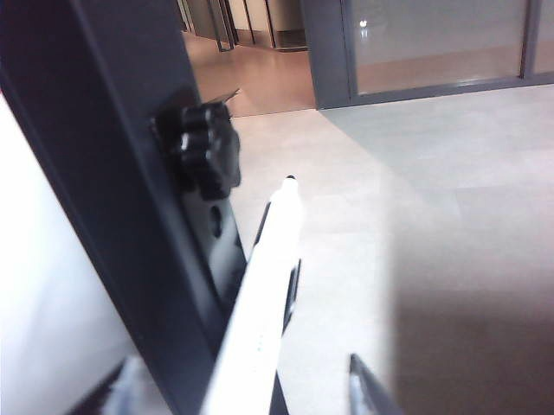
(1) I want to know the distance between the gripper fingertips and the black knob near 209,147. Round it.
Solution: I estimate 0.05 meters.
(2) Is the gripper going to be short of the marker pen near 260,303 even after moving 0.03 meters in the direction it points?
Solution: No.
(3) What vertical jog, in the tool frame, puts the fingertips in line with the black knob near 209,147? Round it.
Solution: Move 0.05 meters up.
